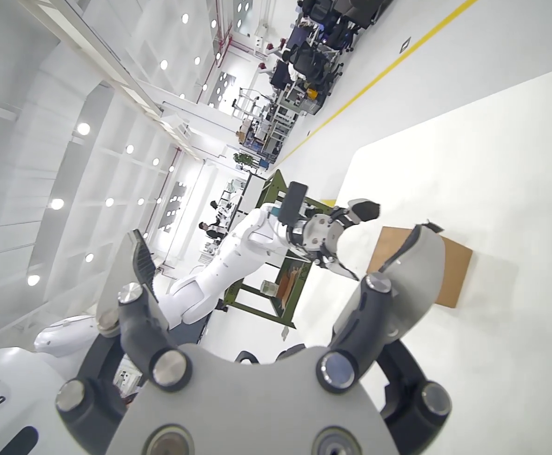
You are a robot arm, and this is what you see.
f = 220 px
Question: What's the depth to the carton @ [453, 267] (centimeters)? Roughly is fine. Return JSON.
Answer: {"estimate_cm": 29}

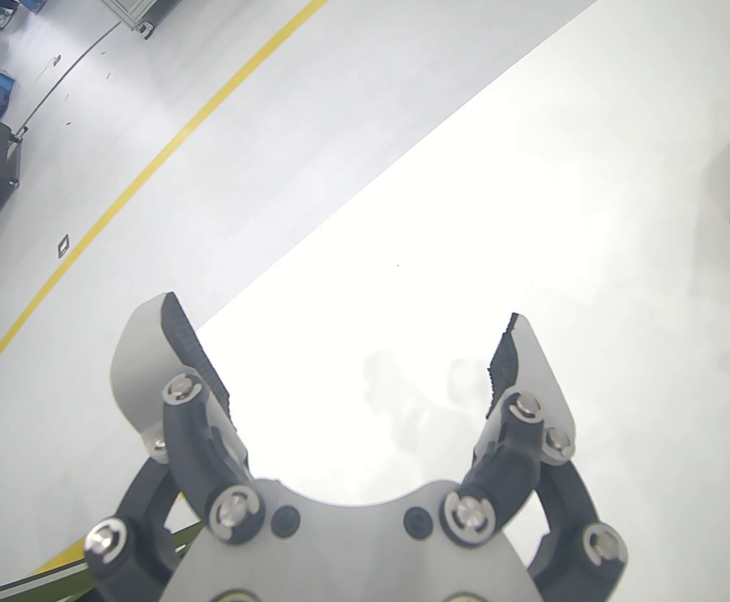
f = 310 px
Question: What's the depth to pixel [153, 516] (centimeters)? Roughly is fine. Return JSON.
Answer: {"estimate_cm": 7}

